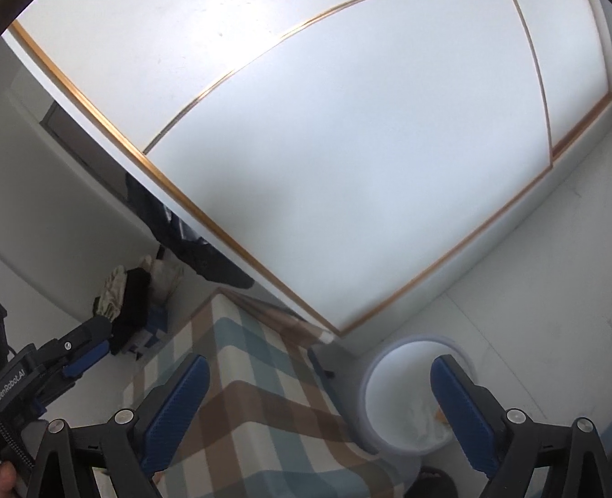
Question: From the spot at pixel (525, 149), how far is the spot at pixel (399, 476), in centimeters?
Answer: My estimate is 74.0 cm.

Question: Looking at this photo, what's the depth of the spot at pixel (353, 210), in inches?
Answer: Its depth is about 18.7 in.

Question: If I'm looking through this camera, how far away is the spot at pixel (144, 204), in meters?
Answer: Estimated at 0.534 m.

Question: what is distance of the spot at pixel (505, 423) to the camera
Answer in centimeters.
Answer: Around 5.4 cm.

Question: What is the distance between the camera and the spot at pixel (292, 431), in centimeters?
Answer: Its depth is about 31.8 cm.

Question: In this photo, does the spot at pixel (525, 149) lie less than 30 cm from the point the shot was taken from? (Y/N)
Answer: N.

